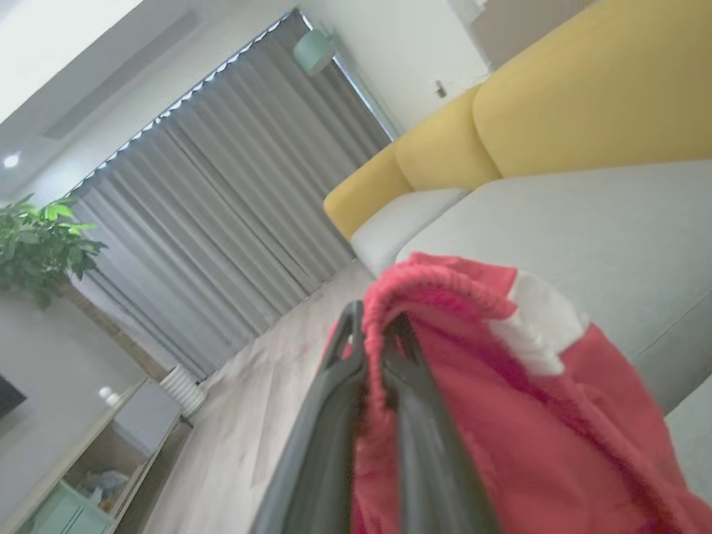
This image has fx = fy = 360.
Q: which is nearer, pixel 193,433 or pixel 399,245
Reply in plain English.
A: Pixel 399,245 is closer.
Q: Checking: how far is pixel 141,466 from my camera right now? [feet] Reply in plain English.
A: It's roughly 6.8 feet from the lens.
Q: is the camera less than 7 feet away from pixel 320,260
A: No.
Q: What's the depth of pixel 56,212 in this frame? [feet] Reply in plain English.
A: The camera is 8.7 feet from pixel 56,212.
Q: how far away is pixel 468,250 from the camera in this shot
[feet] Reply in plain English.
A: Depth: 3.2 feet.
